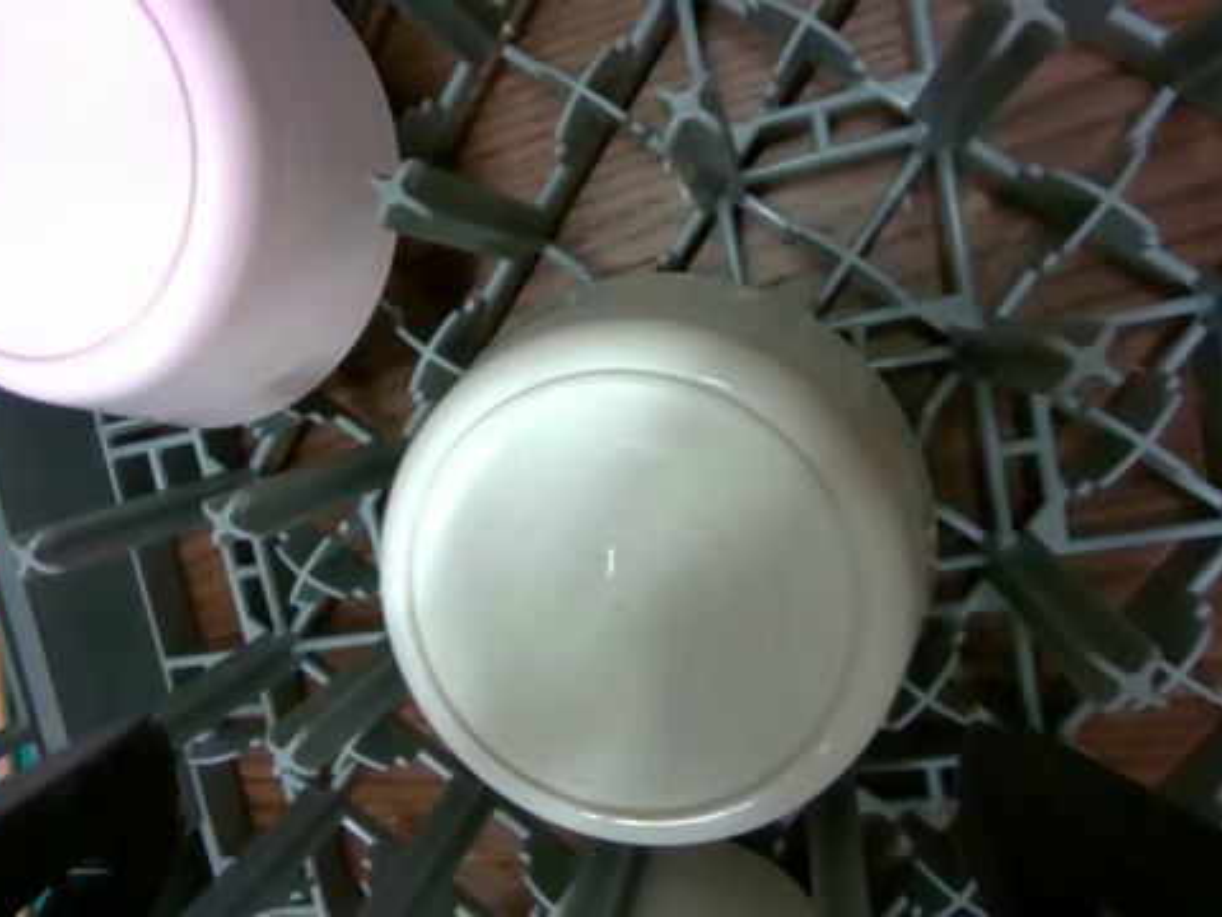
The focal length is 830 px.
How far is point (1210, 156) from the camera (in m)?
0.19
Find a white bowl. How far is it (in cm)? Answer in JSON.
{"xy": [658, 526], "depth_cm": 14.0}
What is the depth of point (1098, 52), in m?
0.19
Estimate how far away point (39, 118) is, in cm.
15.7
